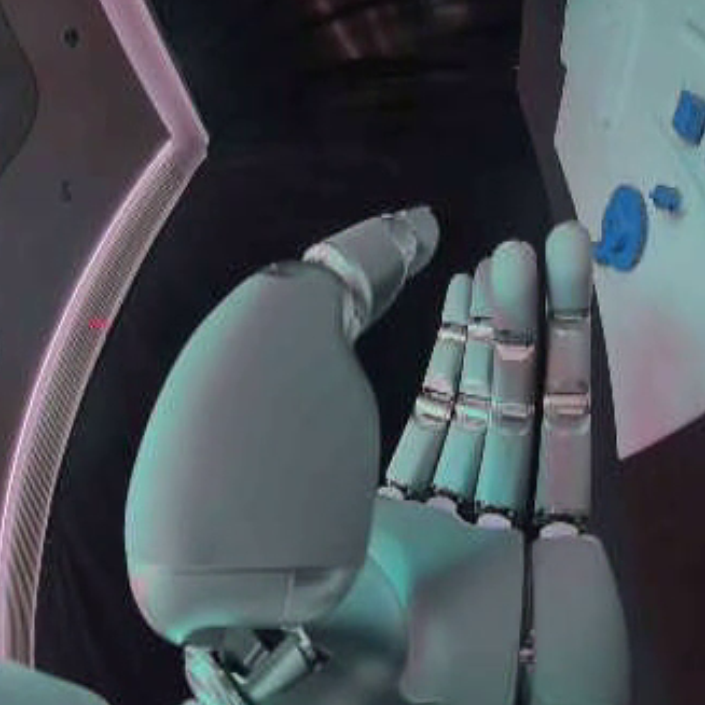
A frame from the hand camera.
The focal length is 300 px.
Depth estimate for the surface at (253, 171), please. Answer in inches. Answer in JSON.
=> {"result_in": 47.2}
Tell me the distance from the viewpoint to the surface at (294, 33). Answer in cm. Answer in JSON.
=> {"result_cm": 96.3}
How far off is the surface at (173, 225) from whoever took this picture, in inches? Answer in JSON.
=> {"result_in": 51.6}
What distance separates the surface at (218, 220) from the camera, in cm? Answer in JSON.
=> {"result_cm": 115.9}
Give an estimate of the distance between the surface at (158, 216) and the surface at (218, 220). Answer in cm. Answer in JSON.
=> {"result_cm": 49.2}
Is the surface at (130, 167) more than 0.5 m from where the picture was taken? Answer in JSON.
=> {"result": true}
